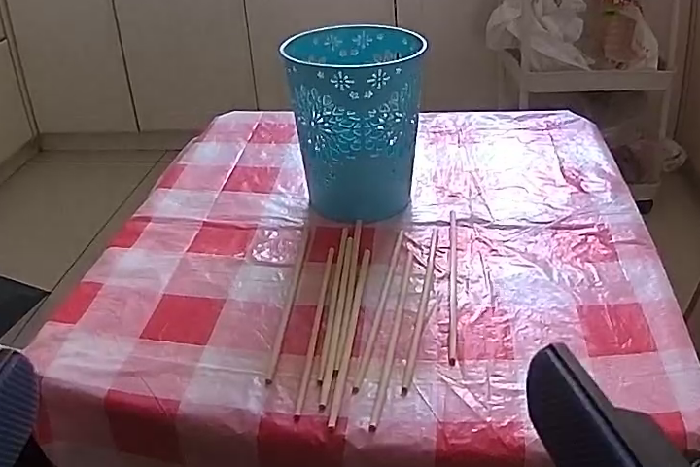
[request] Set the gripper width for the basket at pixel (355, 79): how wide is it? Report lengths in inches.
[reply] I'd say 4.2 inches.
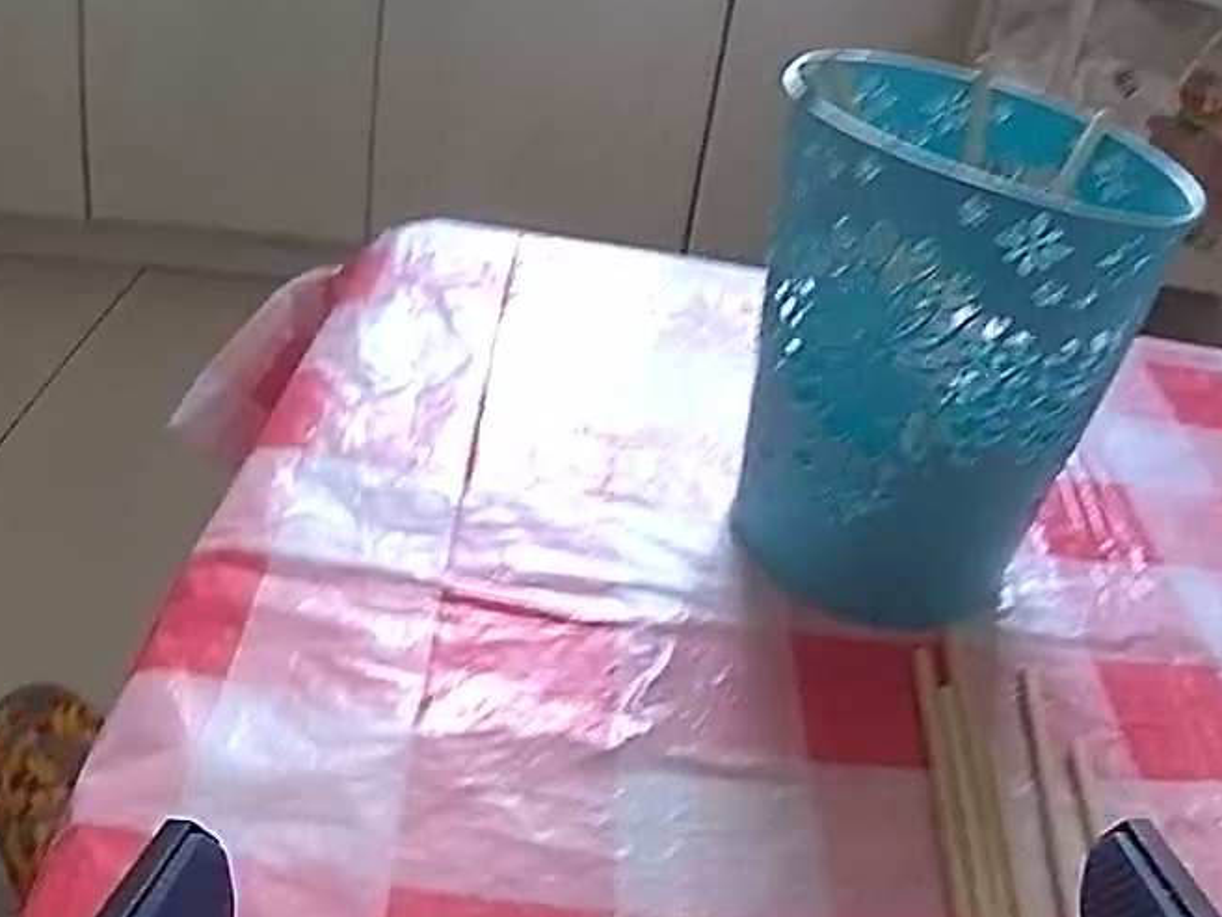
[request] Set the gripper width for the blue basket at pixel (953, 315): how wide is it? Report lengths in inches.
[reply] I'd say 4.2 inches.
